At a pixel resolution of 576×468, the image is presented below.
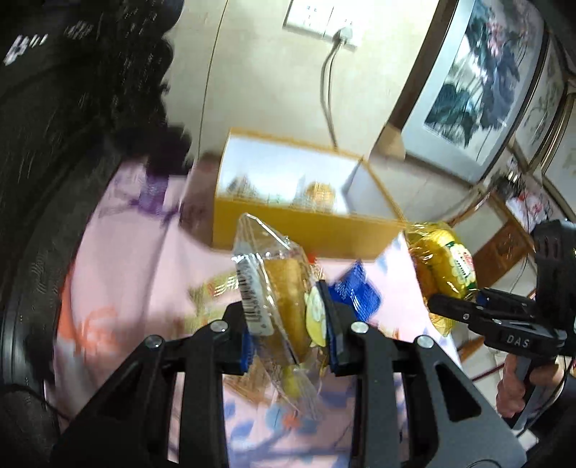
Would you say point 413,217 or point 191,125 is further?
point 413,217

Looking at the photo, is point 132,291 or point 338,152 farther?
point 338,152

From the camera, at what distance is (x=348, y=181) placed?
1.805 ft

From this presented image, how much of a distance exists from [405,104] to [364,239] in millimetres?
396

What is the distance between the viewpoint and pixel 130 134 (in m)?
0.342

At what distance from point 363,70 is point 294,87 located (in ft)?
0.582

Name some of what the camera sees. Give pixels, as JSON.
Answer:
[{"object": "clear-wrapped cake", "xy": [284, 299]}]

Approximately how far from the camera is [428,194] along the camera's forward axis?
780mm

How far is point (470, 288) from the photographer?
13.7 cm

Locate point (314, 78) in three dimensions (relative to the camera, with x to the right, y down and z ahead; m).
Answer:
(0.062, -0.342, 0.414)

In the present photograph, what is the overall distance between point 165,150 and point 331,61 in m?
0.413

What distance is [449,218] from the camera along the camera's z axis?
0.955m

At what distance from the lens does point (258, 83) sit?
407 millimetres

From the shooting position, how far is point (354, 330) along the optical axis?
0.253ft

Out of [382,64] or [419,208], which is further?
[419,208]

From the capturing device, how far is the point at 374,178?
45.4 cm

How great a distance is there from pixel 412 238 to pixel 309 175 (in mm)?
388

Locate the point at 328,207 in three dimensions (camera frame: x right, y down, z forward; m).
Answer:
(0.095, -0.050, 0.498)
